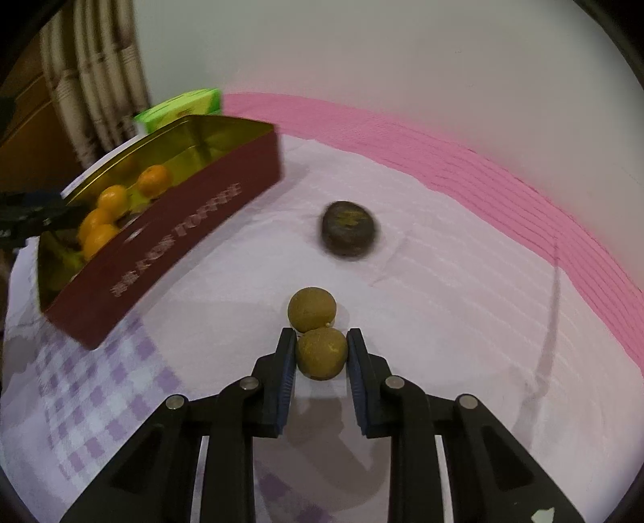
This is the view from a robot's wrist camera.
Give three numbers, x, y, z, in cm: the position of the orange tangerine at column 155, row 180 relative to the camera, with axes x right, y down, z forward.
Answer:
(-15.9, -8.9, 18.9)
